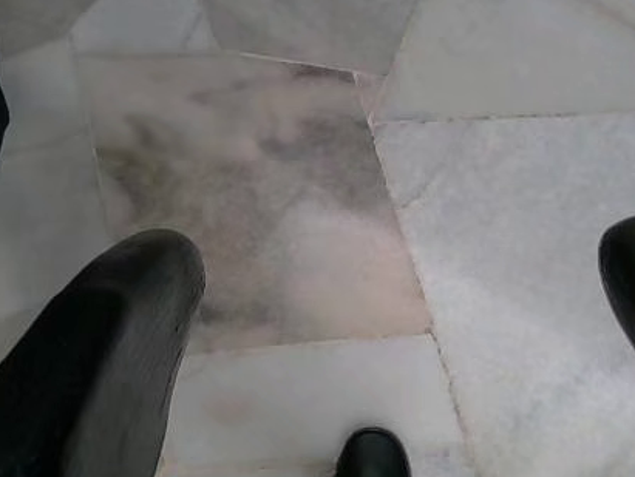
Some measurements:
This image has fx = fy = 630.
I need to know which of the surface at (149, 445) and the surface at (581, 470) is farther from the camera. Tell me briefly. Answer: The surface at (581, 470) sits farther back.
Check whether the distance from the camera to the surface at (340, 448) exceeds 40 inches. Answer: no
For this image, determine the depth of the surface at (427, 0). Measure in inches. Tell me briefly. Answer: Roughly 27 inches.
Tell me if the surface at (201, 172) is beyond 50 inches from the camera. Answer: no
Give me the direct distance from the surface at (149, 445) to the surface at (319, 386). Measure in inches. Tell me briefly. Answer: roughly 23 inches
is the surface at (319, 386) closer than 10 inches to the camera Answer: no
